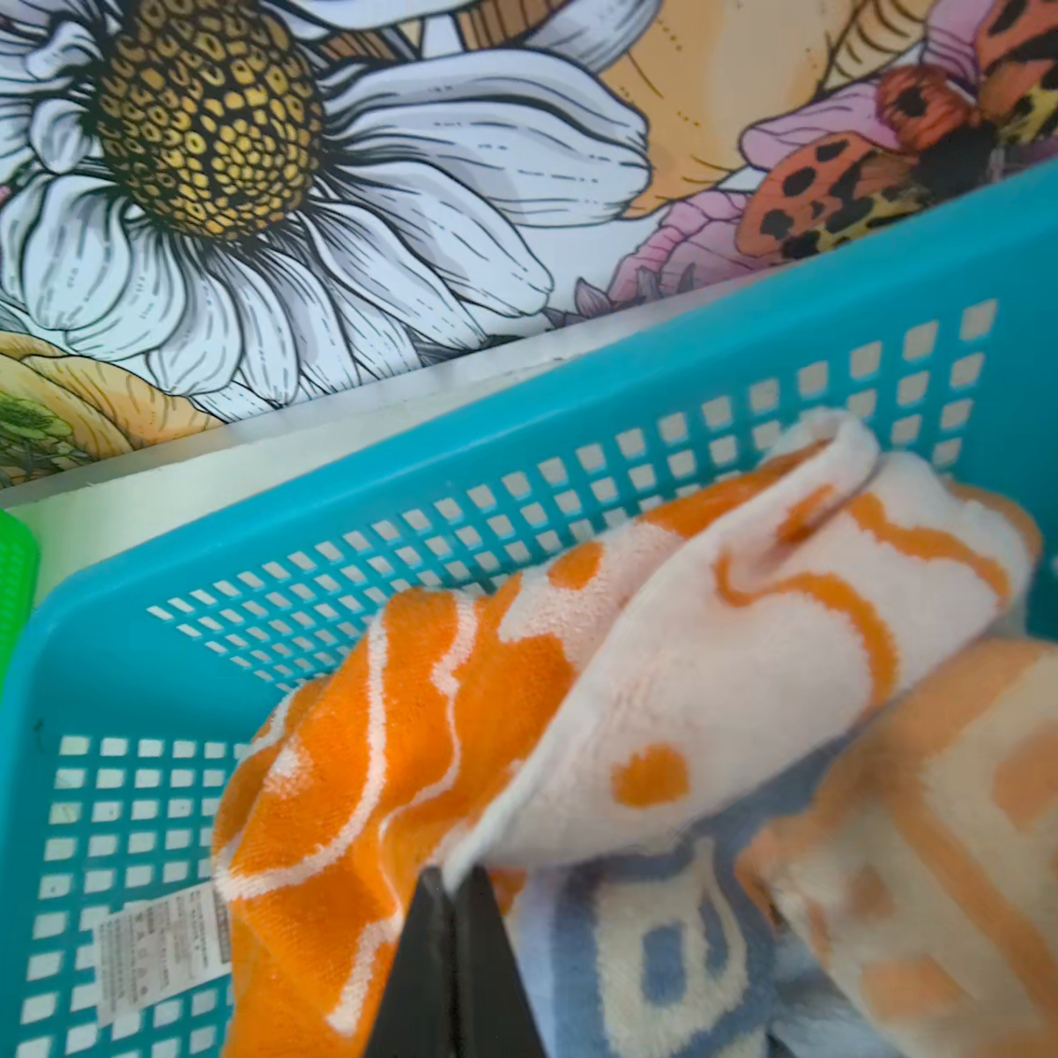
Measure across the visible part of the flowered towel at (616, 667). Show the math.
True span ~ 20.7 cm
Edge pixels: (232, 919), (926, 465)
Apparent span = sqrt((926 - 232)**2 + (919 - 465)**2) = 829 px
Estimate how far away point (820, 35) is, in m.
0.187
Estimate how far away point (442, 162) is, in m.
0.231
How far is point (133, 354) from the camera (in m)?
0.348
